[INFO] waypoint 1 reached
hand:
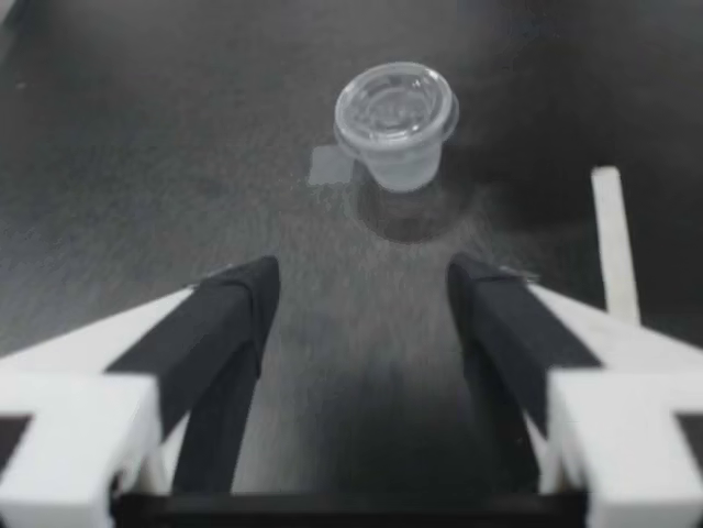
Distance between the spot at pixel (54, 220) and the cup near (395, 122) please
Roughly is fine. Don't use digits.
one hundred fifty-seven millimetres
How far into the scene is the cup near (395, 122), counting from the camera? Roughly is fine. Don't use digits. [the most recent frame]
two hundred forty-two millimetres
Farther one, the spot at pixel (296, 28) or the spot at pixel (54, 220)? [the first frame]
the spot at pixel (296, 28)
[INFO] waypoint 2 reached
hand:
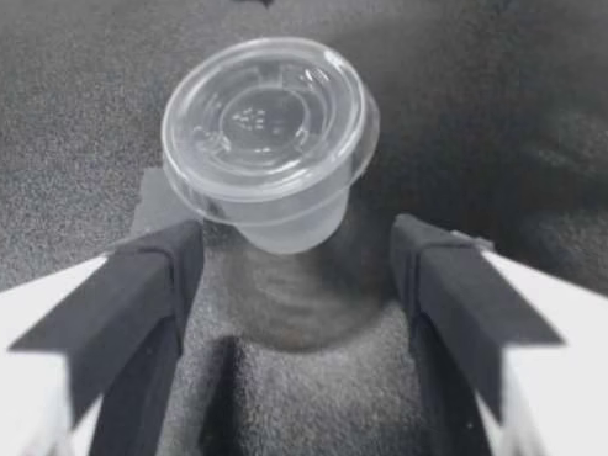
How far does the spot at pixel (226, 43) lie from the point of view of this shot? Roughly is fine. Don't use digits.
two hundred eighteen millimetres
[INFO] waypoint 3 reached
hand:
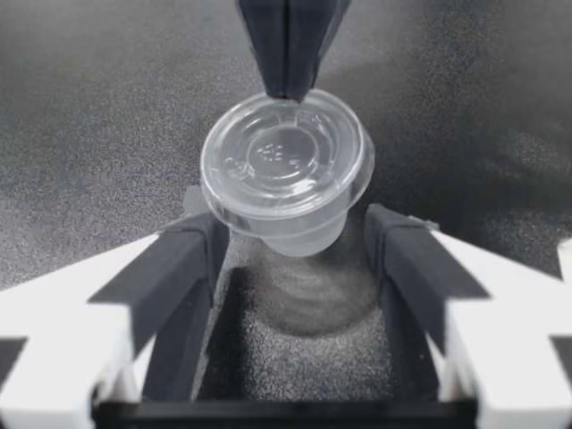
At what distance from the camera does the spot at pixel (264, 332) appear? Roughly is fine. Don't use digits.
one hundred forty-nine millimetres
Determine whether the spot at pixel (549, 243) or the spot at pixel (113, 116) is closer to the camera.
the spot at pixel (549, 243)
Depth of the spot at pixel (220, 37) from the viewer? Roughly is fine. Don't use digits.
two hundred twenty-three millimetres
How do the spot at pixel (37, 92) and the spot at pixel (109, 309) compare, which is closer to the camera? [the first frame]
the spot at pixel (109, 309)
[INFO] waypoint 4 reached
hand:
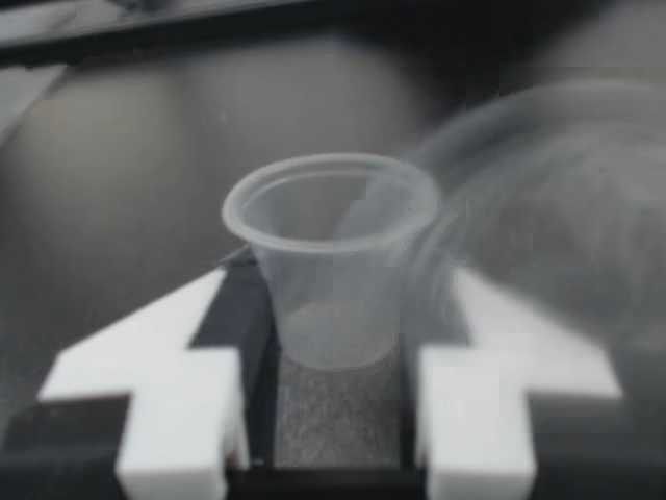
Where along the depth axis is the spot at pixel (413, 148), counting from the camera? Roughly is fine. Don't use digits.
three hundred thirty-three millimetres
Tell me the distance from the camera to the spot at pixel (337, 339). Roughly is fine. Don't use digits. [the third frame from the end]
one hundred sixty-one millimetres
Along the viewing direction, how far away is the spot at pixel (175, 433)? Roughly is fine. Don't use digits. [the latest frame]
sixty-one millimetres
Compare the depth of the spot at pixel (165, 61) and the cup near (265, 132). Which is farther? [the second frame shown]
the spot at pixel (165, 61)
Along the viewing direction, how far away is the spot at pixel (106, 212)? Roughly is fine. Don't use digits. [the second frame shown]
one hundred ninety millimetres
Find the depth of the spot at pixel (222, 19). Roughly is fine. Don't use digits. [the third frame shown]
two hundred twenty-nine millimetres
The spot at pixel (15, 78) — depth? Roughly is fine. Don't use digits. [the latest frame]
five hundred fifty-one millimetres
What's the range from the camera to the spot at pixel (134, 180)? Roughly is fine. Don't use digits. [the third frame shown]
one hundred eighty-seven millimetres
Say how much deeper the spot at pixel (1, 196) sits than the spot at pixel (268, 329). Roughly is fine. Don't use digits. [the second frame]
thirty-three millimetres
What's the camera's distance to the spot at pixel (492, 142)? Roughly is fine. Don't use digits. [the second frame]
one hundred eighty-four millimetres
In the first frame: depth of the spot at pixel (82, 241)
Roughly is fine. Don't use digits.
two hundred ninety millimetres
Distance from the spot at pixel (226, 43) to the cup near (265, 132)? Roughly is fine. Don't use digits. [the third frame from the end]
eighty-three millimetres
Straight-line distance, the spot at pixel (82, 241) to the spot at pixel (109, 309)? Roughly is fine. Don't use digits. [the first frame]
forty-one millimetres
